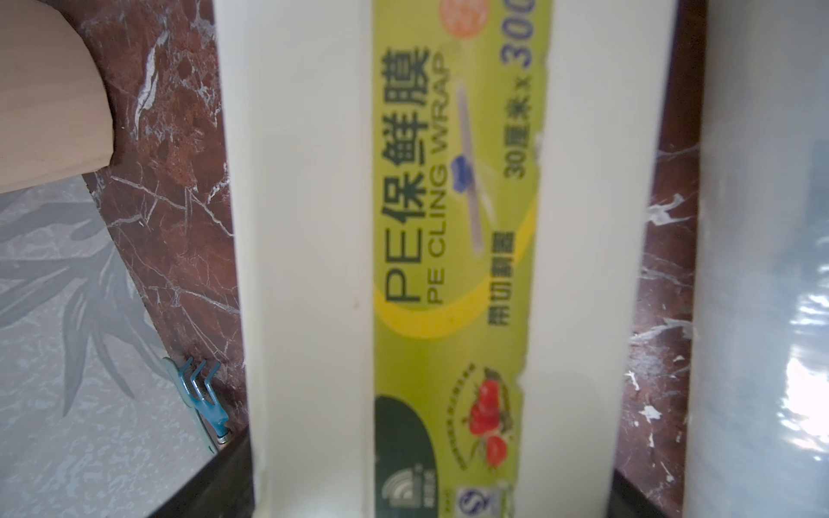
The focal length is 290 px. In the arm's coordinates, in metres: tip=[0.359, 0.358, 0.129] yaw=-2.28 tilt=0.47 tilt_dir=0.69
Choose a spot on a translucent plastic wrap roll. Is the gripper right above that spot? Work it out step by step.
Translucent plastic wrap roll: at (741, 367)
Spot straight below the gripper: (493, 280)
Gap right in the picture ≈ 0.126 m
Gap up in the picture ≈ -0.020 m
Picture right, in the arm's axes = (cos(yaw), sin(yaw)) = (cos(-2.28), sin(-2.28)) = (-0.651, -0.759)
Picture up, in the arm's axes = (-sin(yaw), cos(yaw)) = (0.759, -0.651)
Move = gap right · picture right + gap up · picture up = 0.126 · (-0.651, -0.759) + (-0.020) · (0.759, -0.651) = (-0.097, -0.083) m
Goal = tip + move = (0.359, 0.358) + (-0.097, -0.083) = (0.262, 0.275) m
Length of the move = √((-0.097)² + (-0.083)²) = 0.128 m
Lined up (within 0.02 m)? 0.128 ≥ 0.02, so no
